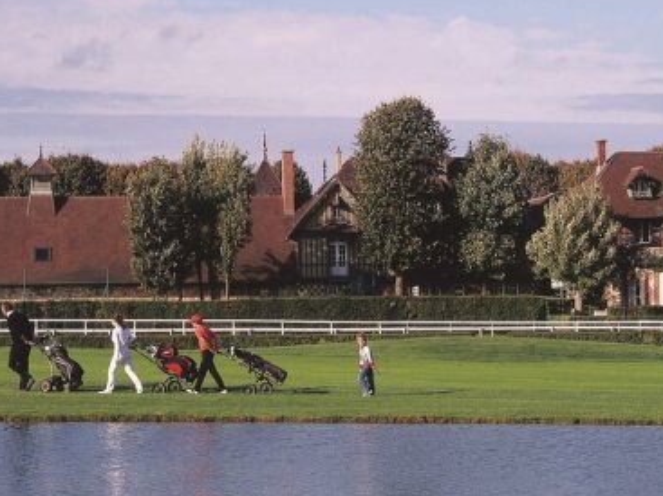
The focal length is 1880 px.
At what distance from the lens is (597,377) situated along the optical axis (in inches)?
2353

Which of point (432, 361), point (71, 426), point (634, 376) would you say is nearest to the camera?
point (71, 426)

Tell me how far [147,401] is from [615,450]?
13.9m

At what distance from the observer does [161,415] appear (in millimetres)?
41918

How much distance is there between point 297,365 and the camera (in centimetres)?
6895

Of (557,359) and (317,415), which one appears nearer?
(317,415)

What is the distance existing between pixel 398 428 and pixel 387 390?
11.2 meters

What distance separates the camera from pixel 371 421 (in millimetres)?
41683

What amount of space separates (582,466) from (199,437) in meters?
8.68

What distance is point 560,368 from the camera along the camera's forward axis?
66784mm

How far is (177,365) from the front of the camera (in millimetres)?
48186

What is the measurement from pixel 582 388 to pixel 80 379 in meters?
13.8

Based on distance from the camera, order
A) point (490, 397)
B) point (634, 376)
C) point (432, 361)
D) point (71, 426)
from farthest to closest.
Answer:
point (432, 361), point (634, 376), point (490, 397), point (71, 426)

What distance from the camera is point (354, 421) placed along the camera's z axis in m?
41.6

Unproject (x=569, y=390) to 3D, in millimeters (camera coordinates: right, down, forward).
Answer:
(6525, 3909, 51255)

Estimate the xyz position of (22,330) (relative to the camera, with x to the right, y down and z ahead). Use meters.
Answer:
(-7.84, 2.11, 48.23)

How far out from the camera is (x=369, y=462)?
1346 inches

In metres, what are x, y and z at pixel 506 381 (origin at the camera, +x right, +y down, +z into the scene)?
(5.38, 4.11, 57.57)

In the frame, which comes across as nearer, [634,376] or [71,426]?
[71,426]

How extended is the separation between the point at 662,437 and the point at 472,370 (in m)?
28.2

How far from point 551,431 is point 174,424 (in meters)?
8.18

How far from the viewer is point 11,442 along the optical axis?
37351mm

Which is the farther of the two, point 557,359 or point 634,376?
point 557,359
